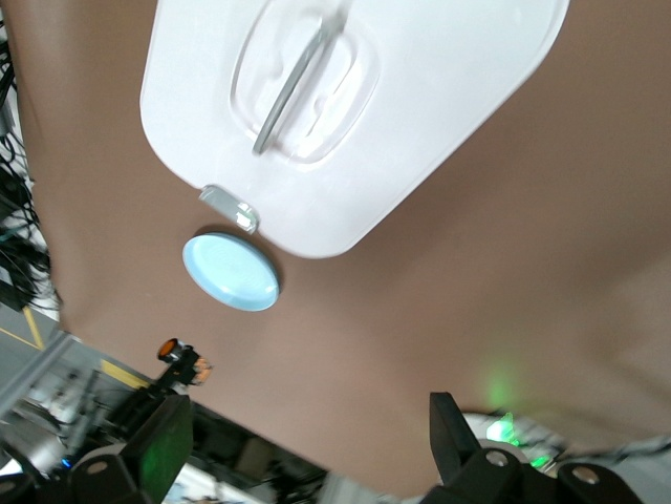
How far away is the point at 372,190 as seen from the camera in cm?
35.0

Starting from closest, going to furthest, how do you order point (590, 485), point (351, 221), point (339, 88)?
point (590, 485), point (339, 88), point (351, 221)

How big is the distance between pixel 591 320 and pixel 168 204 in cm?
67.7

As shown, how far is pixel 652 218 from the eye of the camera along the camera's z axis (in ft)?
1.447

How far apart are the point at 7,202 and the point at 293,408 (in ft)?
2.672

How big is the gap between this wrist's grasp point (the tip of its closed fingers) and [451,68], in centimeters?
22.0

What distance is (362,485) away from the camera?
131.5 centimetres

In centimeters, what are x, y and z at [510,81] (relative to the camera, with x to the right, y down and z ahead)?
(10.9, -10.9, 25.6)

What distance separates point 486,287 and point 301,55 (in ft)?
1.389

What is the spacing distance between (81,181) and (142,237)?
14.1 centimetres

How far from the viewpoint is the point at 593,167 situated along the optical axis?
426 mm

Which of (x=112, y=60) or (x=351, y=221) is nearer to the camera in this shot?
(x=351, y=221)

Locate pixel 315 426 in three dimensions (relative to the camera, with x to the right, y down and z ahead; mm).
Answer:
(-63, 477, 1115)

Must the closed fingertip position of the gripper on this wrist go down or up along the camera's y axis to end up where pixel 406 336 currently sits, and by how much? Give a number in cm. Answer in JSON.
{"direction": "down", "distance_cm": 8.6}

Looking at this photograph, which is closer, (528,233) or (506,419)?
(528,233)

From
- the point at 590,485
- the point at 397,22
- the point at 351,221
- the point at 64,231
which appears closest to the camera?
the point at 590,485

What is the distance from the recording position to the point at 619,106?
38.2cm

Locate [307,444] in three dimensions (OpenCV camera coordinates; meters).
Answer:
(-0.091, 0.578, 1.224)

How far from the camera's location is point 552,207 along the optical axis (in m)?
0.470

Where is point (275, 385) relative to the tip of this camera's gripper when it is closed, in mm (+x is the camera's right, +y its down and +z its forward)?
(-147, 273, 857)

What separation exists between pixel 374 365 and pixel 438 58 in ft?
2.155

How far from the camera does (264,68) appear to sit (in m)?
0.306

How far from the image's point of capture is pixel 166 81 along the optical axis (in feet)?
1.113

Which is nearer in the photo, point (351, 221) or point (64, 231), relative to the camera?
point (351, 221)

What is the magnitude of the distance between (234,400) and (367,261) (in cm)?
77.0

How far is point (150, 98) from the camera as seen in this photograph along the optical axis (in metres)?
0.356

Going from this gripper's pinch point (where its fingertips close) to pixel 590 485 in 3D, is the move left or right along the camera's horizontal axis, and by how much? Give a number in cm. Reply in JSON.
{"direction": "right", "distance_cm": 6.8}
